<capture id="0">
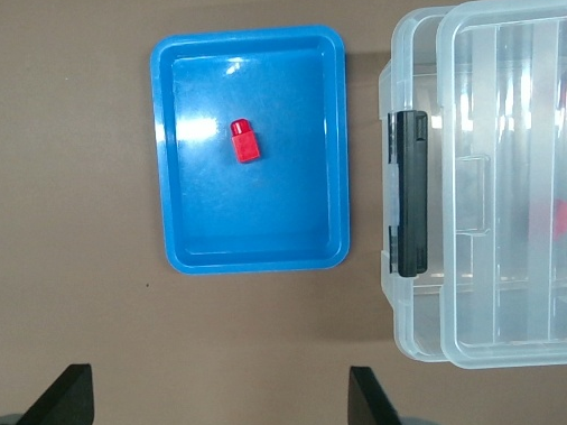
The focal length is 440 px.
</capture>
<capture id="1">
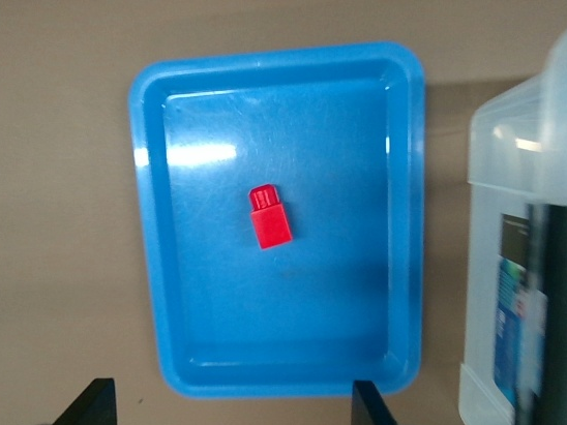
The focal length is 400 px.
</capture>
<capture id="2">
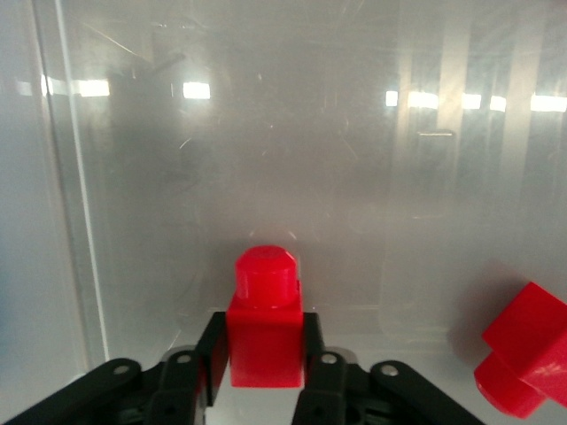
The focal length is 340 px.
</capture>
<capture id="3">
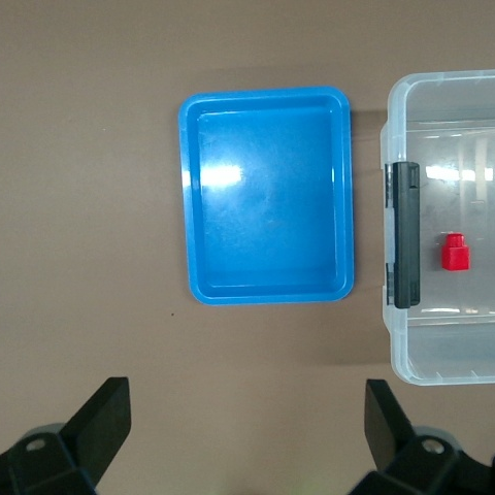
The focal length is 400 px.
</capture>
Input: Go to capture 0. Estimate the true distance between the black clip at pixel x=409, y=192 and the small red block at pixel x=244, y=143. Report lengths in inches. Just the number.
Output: 9.3
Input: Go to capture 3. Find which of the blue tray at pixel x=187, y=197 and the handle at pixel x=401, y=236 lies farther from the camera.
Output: blue tray
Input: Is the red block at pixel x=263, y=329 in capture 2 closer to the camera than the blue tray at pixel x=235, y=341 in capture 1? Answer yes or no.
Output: Yes.
